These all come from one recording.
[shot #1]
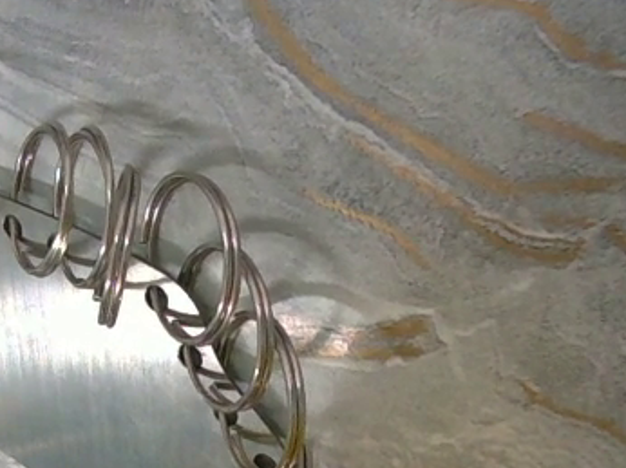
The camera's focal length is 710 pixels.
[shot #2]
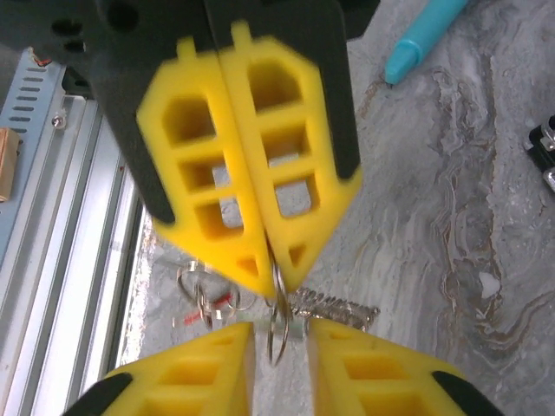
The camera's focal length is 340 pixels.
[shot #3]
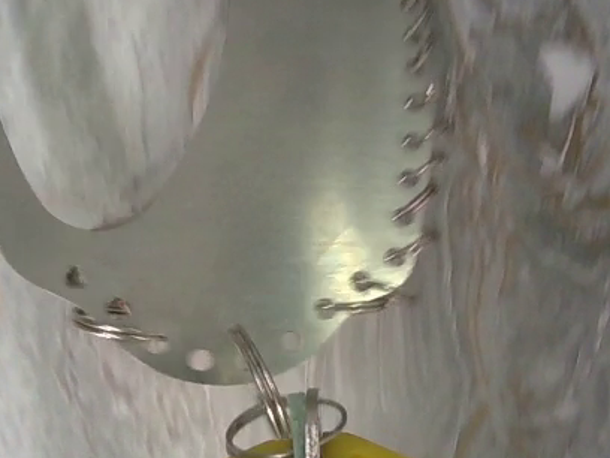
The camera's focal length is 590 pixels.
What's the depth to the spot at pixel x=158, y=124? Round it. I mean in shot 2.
Roughly 7 centimeters
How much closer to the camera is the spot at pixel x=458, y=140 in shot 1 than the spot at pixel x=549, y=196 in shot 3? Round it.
10 centimeters
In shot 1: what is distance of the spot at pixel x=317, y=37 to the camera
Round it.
Roughly 9 centimeters
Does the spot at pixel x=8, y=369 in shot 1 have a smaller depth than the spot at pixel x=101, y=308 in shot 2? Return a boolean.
True
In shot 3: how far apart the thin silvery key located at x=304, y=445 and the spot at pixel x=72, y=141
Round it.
Roughly 11 centimeters
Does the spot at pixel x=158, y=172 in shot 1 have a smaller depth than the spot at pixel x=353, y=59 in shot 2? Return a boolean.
True
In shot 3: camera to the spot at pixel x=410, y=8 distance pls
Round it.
Roughly 17 centimeters
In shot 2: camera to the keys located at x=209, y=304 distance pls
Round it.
Roughly 26 centimeters
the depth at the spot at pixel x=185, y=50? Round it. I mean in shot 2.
Roughly 7 centimeters
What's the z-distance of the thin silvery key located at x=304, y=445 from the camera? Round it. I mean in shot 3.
Roughly 8 centimeters
